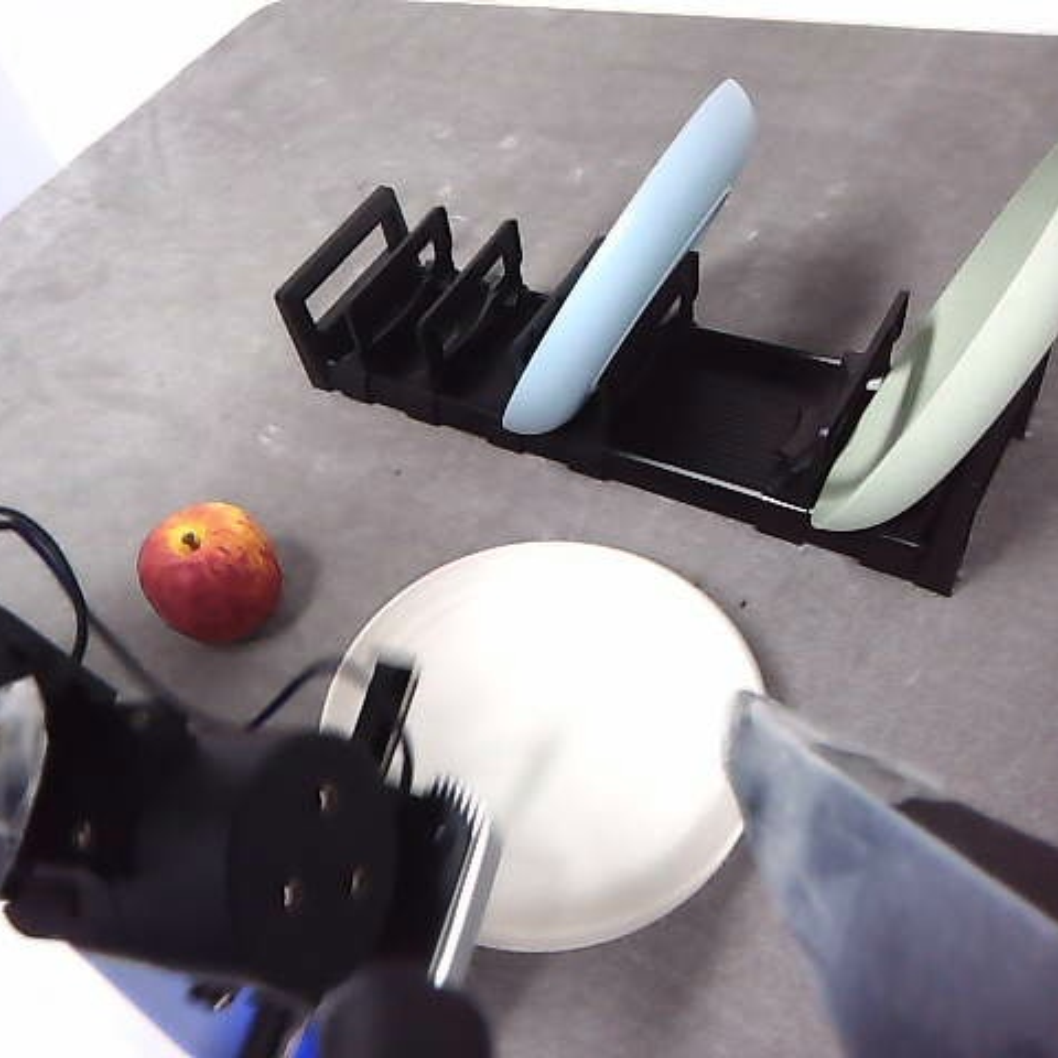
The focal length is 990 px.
- Is the apple narrow enough for a 10 cm grip? True or false?
= true
- If the robot picked up the apple, would it need to carry it left or right to reach the pale plate @ (580, 673)?
= right
